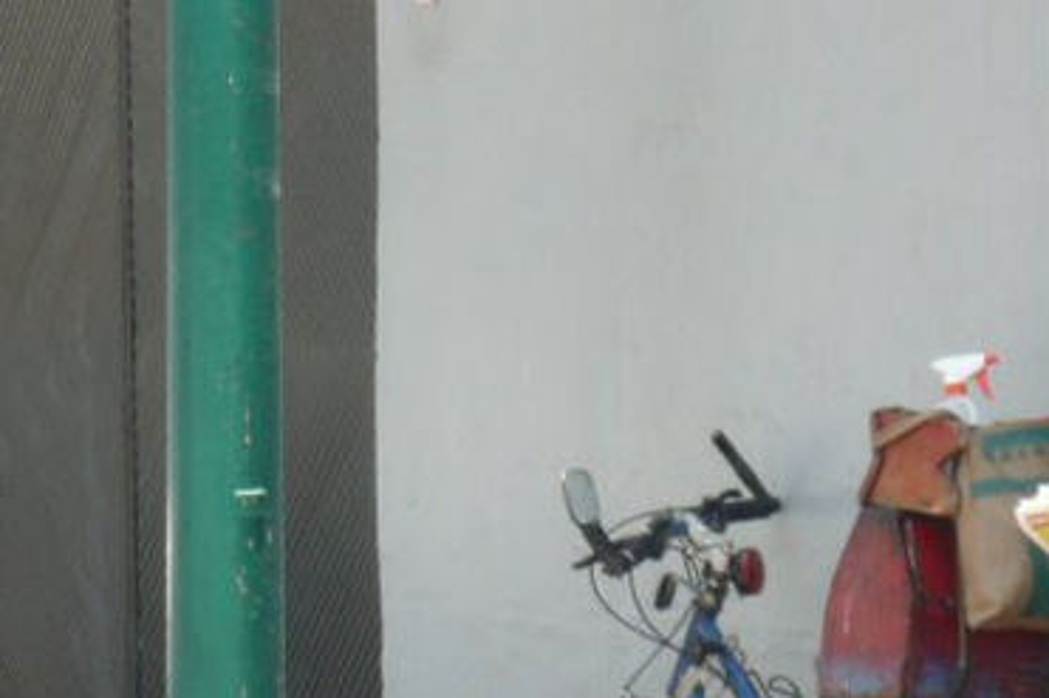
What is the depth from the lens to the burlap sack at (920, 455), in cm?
1244.2
